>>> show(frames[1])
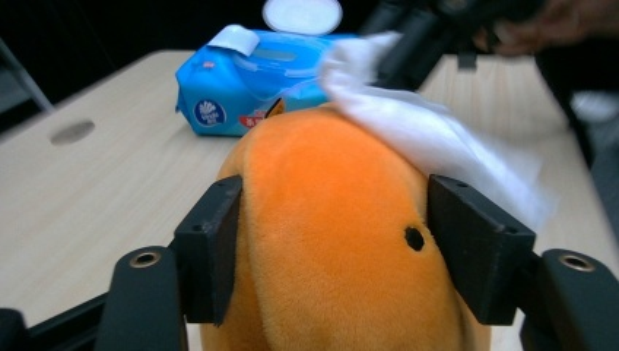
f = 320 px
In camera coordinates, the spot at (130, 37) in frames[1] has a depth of 1226 mm.
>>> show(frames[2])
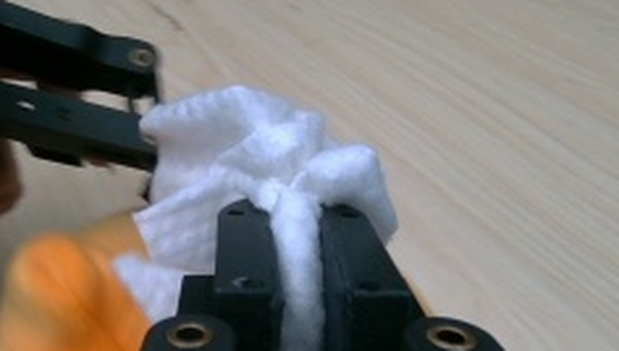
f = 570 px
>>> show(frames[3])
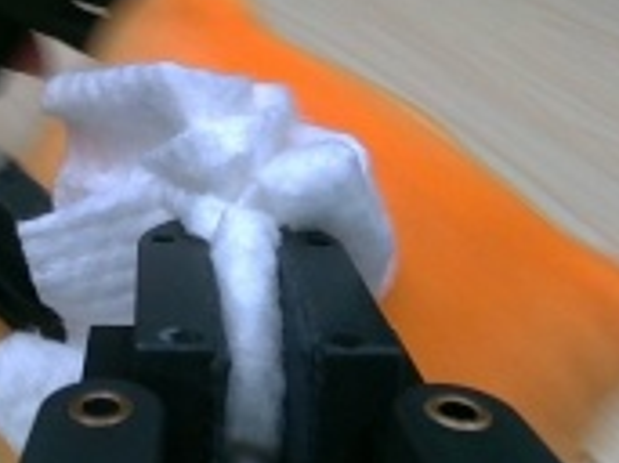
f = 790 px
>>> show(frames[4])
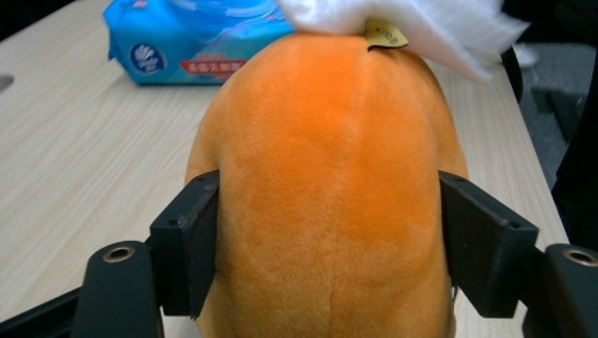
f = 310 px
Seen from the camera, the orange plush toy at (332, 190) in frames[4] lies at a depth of 71 mm.
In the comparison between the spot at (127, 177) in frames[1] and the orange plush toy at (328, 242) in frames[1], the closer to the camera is the orange plush toy at (328, 242) in frames[1].
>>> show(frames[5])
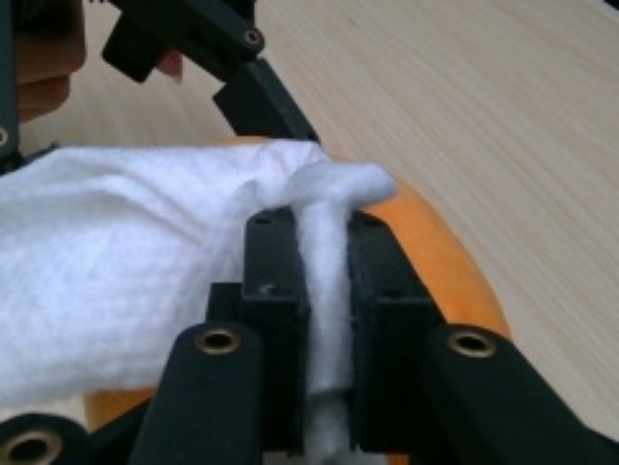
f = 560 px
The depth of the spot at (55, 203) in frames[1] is 281 mm.
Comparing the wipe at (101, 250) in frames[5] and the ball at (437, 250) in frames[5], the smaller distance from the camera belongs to the wipe.
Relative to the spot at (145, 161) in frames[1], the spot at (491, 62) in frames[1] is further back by 69 mm.
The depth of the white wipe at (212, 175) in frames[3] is 108 mm.
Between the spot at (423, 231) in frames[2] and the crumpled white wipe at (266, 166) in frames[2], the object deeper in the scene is the spot at (423, 231) in frames[2].
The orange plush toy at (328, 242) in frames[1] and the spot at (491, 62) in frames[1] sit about 409 mm from each other.
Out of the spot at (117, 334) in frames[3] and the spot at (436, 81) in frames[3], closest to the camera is the spot at (117, 334) in frames[3].
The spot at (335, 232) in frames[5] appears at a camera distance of 95 mm.
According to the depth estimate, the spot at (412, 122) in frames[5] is 348 mm from the camera.
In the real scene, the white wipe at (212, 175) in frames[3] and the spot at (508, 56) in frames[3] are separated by 341 mm, point to point.
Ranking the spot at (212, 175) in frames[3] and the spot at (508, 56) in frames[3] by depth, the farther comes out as the spot at (508, 56) in frames[3].
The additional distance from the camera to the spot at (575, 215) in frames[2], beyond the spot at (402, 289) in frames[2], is 211 mm.
